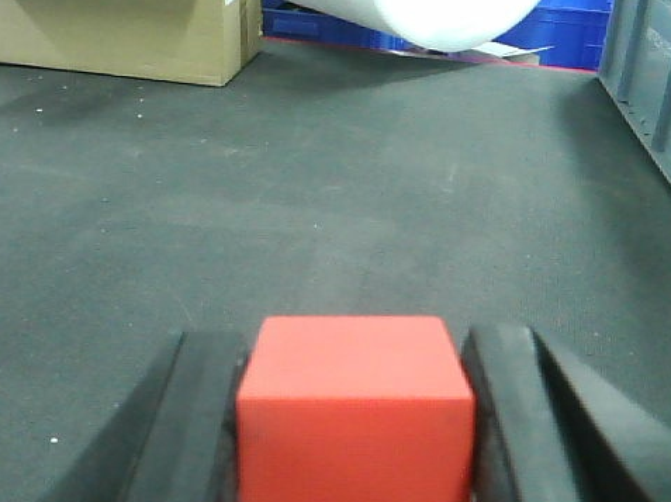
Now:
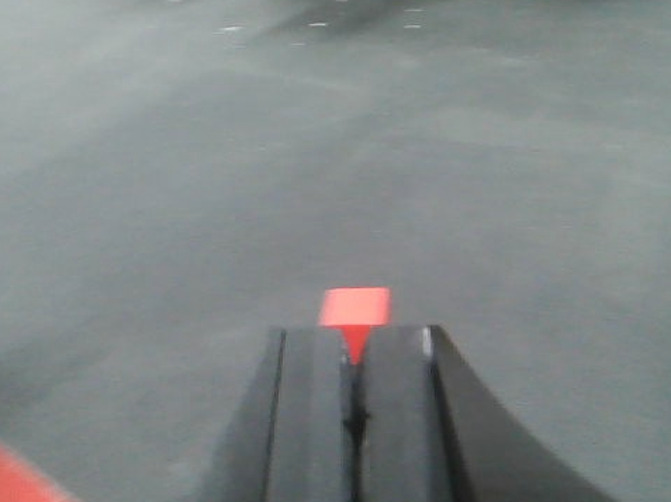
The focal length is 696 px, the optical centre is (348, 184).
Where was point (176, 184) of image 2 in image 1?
out of view
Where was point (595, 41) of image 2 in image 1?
[304, 134]
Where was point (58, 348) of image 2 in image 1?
out of view
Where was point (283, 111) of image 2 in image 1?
out of view
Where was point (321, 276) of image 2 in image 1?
[34, 366]
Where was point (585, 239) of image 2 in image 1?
[291, 308]
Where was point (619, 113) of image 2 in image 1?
[322, 197]
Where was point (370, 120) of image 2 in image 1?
[93, 206]
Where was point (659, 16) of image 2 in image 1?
[355, 114]
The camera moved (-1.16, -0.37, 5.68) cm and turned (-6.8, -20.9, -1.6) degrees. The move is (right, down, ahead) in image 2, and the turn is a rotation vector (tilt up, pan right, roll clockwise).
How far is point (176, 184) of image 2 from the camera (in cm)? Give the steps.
In image 1: out of view, so can't triangulate
Depth ≈ 65.9 cm
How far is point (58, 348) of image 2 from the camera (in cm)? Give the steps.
In image 1: out of view, so can't triangulate
Depth ≈ 48.2 cm
